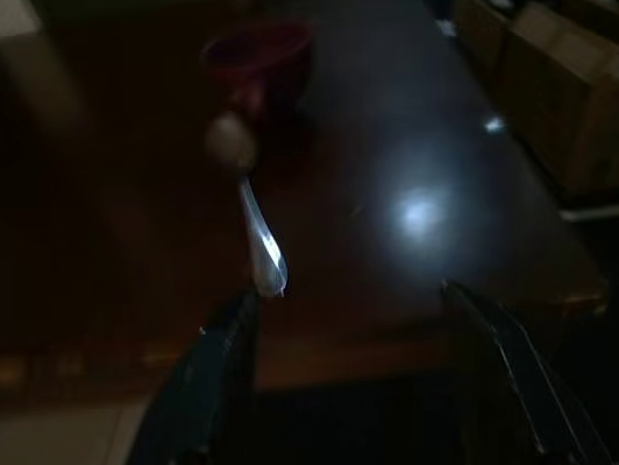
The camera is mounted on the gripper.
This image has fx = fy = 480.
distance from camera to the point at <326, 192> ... 12.9 in
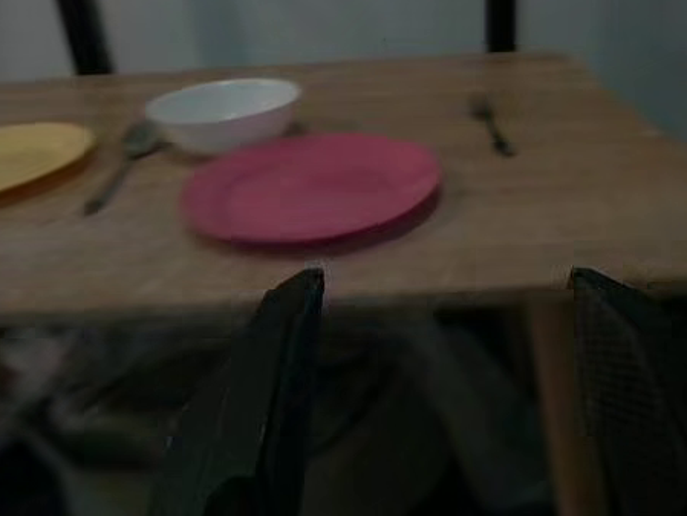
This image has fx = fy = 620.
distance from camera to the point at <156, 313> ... 15.5 in
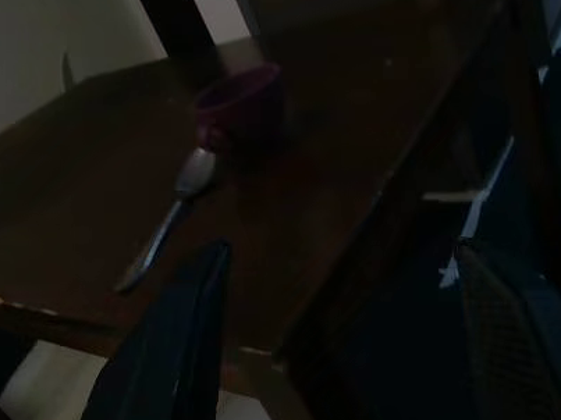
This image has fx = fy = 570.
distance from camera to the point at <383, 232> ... 15.5 in
